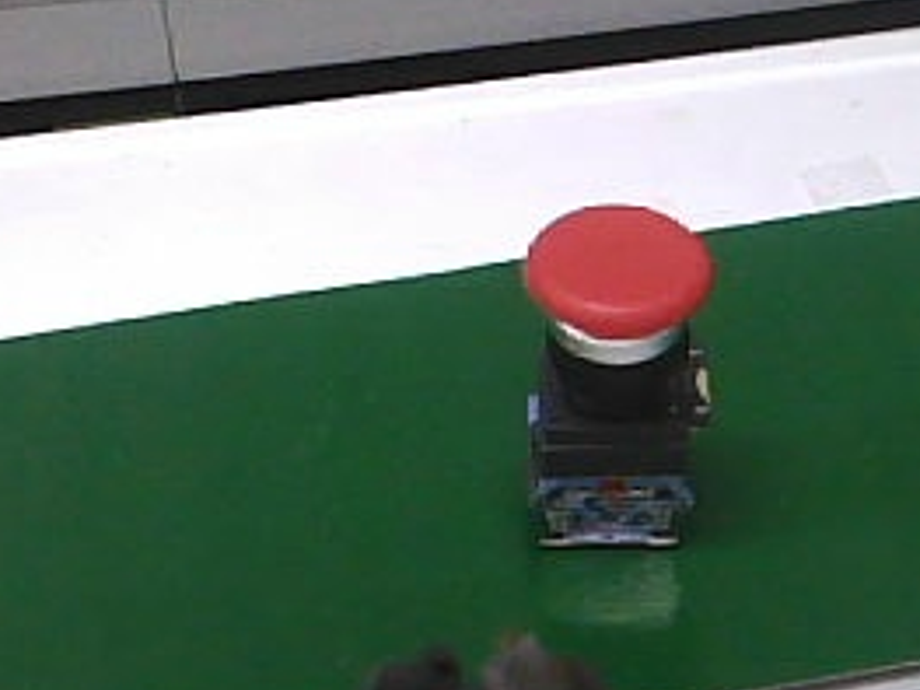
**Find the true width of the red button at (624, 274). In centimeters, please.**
3.6

